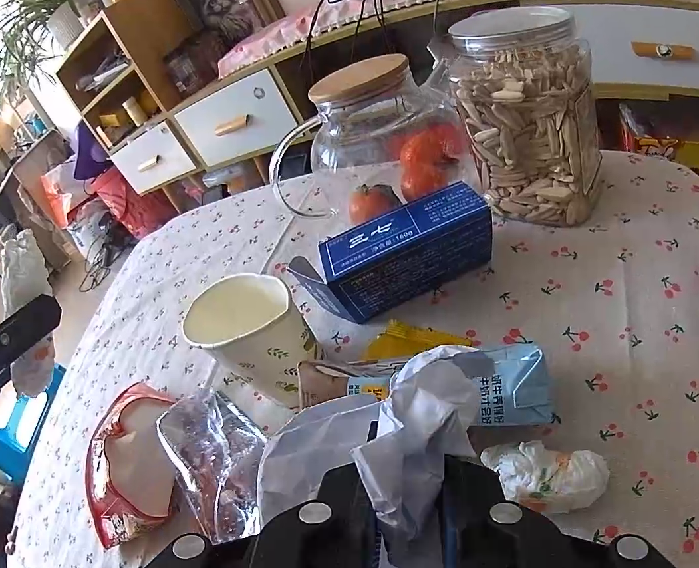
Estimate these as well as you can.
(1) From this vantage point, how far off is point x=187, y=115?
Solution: 101 cm
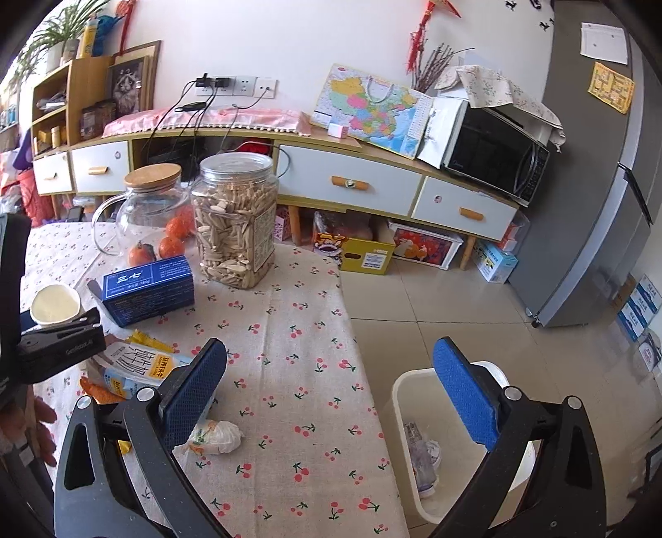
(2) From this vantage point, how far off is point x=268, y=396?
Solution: 21 cm
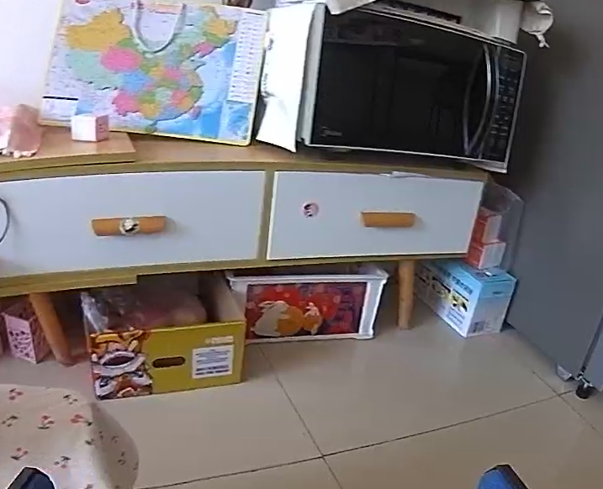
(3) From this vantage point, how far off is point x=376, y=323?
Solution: 120 cm
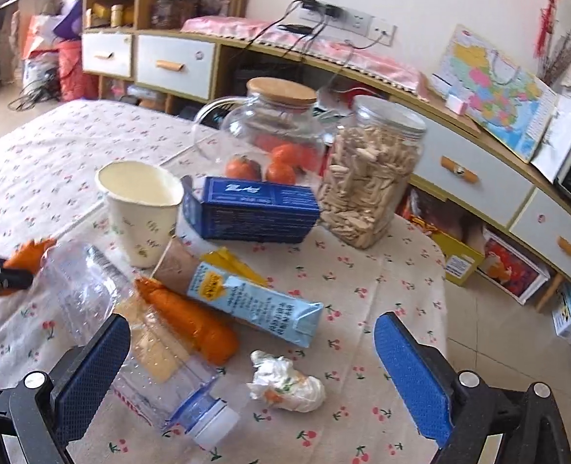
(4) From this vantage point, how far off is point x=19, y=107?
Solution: 112 cm
